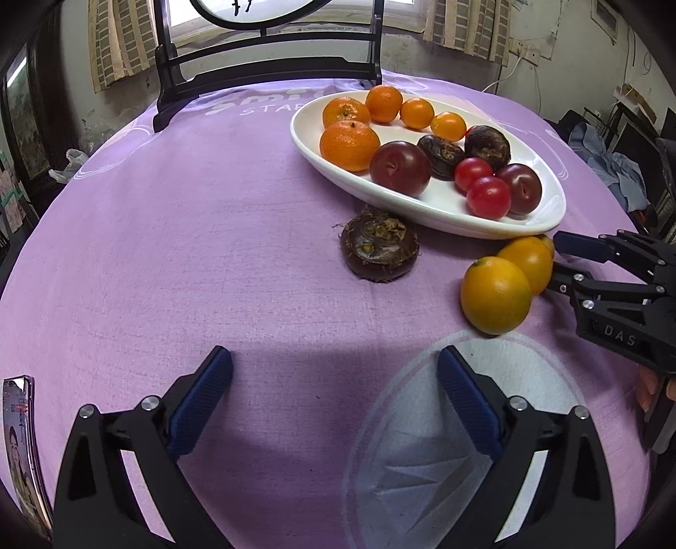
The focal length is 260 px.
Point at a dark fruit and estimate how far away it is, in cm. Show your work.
Position in the image: (379, 245)
Edge pixels: (341, 234), (415, 259)
Span in pixels = sqrt((415 - 341)^2 + (259 - 234)^2) = 78 px
True span: about 4.1 cm
Distance from the camera = focal length * true span / span in pixels = 260 * 4.1 / 78 = 13.7 cm
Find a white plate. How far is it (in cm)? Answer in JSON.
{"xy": [449, 218], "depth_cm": 11.8}
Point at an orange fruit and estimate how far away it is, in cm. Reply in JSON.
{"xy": [496, 298], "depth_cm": 10.2}
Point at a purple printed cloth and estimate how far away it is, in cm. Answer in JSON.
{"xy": [193, 237], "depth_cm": 15.3}
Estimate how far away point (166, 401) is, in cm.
6.7
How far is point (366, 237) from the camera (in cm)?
13.2
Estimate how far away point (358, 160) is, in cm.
16.6
